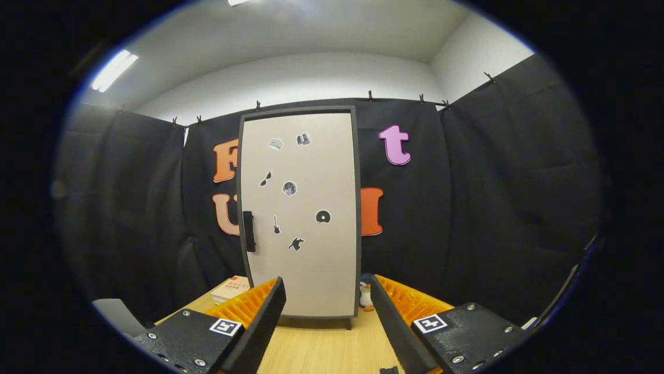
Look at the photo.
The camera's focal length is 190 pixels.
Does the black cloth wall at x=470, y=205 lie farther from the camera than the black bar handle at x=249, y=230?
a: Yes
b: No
a
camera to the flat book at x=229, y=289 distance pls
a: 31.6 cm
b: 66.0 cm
b
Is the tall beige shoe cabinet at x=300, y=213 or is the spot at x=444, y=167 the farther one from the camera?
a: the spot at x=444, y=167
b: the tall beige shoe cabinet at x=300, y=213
a
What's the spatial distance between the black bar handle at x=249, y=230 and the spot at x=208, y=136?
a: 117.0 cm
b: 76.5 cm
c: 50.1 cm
a
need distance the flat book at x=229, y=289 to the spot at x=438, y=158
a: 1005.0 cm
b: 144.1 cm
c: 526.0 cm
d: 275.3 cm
b
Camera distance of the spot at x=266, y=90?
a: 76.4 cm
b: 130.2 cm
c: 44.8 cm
b
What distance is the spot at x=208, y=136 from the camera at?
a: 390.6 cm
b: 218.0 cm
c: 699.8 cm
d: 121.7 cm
d
